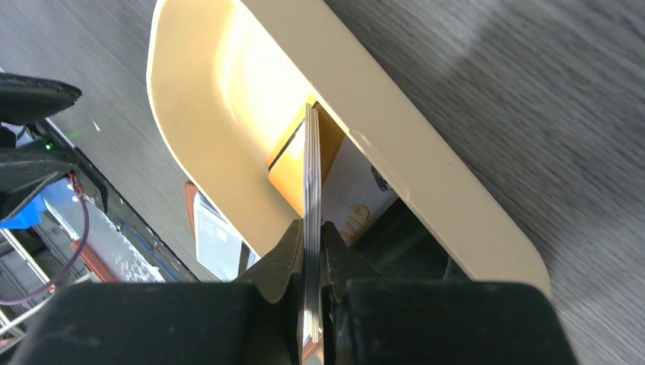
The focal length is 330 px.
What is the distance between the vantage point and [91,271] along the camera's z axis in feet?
2.656

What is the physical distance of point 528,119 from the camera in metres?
0.102

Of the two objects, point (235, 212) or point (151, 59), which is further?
point (235, 212)

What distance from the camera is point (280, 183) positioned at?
0.563 feet

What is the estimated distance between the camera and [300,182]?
16.1cm

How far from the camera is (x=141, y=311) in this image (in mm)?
32

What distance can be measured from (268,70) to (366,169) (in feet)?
0.215

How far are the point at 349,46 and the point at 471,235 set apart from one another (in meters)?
0.070

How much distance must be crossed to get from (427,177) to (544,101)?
41 mm

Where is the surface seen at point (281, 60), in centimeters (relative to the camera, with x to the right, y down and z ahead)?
(-1.6, -5.5, 14.4)

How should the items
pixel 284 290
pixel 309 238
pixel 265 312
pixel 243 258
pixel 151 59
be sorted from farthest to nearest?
pixel 243 258, pixel 151 59, pixel 309 238, pixel 284 290, pixel 265 312

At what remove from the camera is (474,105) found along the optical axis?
0.110 meters

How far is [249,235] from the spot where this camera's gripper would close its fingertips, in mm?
41

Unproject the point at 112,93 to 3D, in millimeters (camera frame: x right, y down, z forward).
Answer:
(-175, -80, 278)

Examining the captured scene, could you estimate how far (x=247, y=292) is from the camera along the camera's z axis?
3.9cm

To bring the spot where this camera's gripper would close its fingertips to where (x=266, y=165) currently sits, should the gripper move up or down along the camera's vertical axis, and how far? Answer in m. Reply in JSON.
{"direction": "up", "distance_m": 0.030}

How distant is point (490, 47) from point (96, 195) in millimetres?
510

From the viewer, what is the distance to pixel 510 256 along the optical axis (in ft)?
0.347

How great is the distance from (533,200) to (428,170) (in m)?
0.045

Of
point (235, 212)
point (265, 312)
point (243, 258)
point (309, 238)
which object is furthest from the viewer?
point (243, 258)

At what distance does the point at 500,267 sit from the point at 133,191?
0.388 meters

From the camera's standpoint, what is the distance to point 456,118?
116 mm

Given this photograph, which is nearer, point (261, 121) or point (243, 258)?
point (261, 121)

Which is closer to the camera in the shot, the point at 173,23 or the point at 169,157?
the point at 173,23

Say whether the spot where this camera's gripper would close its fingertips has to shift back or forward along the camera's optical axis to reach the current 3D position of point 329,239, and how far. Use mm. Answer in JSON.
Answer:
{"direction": "back", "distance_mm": 35}

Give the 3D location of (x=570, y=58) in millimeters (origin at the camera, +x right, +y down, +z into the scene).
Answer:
(69, -35, 89)

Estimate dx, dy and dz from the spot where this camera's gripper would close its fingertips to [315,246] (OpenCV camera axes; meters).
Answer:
(0.002, 0.003, -0.035)
